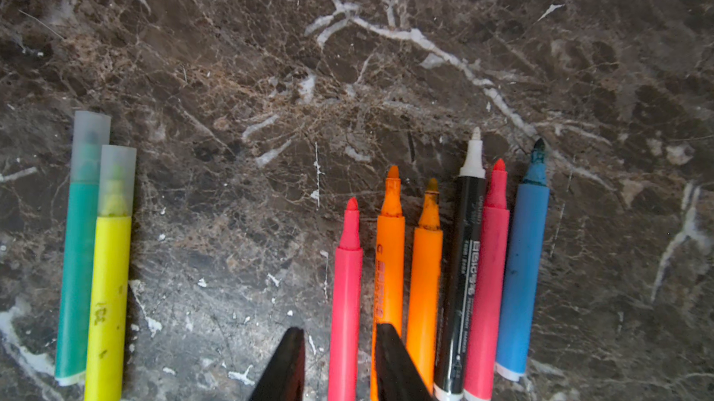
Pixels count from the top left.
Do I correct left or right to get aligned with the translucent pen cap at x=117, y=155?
left

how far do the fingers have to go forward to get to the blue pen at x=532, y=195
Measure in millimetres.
about 74 millimetres

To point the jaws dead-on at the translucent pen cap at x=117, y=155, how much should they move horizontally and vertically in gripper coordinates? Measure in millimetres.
119 millimetres to the left and 28 millimetres up

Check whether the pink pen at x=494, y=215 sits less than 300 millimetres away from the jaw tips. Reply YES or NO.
YES

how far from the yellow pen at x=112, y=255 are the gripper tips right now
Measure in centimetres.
about 13.3 centimetres

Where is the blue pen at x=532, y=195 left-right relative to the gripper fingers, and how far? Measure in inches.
4.1 inches to the right

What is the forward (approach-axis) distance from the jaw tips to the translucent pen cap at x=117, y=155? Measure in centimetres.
about 7.9 centimetres

